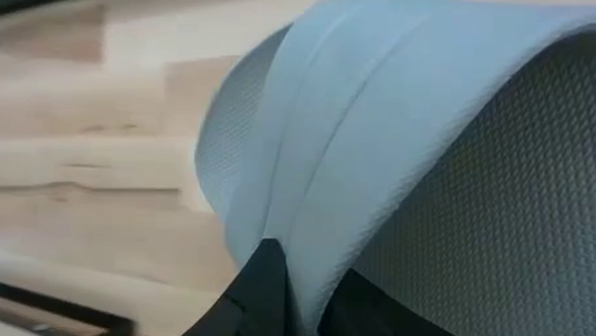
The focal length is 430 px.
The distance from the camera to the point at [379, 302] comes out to 74mm.
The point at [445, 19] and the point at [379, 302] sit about 58mm from each other.
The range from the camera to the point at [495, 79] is 71mm.
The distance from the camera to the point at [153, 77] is 253mm.
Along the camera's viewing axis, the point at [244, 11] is 231mm out.
